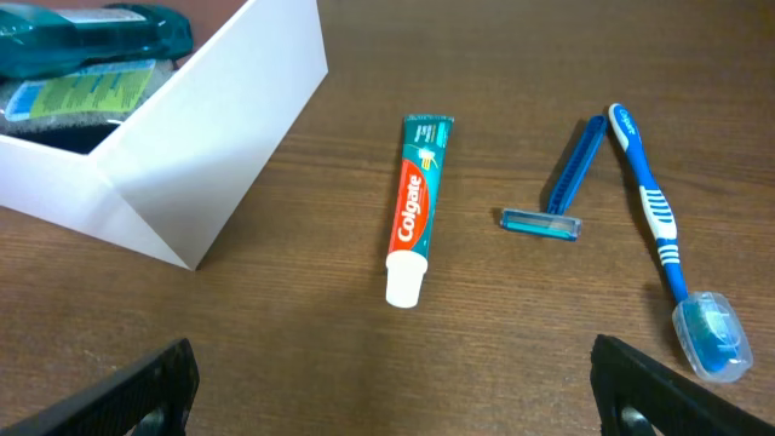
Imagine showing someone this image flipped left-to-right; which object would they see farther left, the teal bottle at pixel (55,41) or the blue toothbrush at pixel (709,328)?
the blue toothbrush
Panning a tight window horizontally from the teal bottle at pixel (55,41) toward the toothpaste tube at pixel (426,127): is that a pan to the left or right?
right
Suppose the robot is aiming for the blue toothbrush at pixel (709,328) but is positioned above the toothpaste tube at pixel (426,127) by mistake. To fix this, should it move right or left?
right
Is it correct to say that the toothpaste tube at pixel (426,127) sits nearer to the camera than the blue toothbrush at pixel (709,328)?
no
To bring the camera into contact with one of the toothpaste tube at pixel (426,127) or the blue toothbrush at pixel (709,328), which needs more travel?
the toothpaste tube
